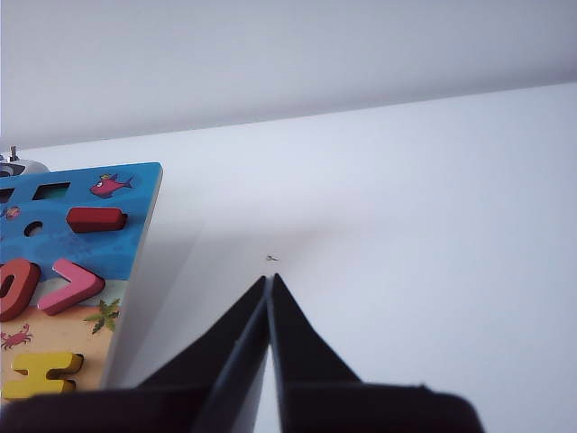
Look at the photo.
depth at the spot at x=181, y=215 ... 37.1 cm
farther from viewpoint the spot at x=94, y=233 vs the spot at x=243, y=74 ... the spot at x=243, y=74
the spot at x=260, y=238 z distance from camera ... 32.4 cm
farther from viewpoint the spot at x=42, y=205 vs the spot at x=525, y=299 ... the spot at x=42, y=205
the spot at x=25, y=179 z-depth ... 30.9 cm
3D distance between the spot at x=25, y=179 and the spot at x=181, y=215 ... 12.1 cm
